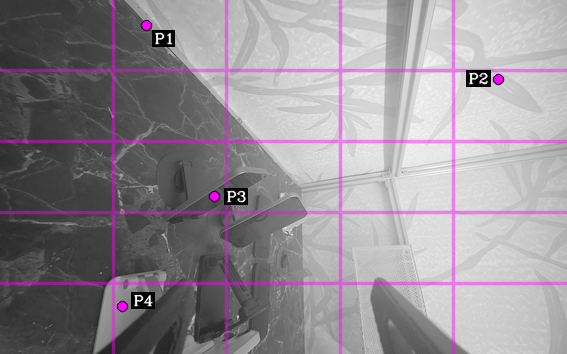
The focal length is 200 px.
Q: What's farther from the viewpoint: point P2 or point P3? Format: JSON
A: {"estimate": "point P2"}
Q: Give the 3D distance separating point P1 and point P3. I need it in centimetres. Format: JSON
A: {"estimate_cm": 26.8}
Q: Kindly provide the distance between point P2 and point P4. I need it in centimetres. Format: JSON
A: {"estimate_cm": 75.7}
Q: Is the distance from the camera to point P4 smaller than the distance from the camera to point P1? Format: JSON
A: {"estimate": true}
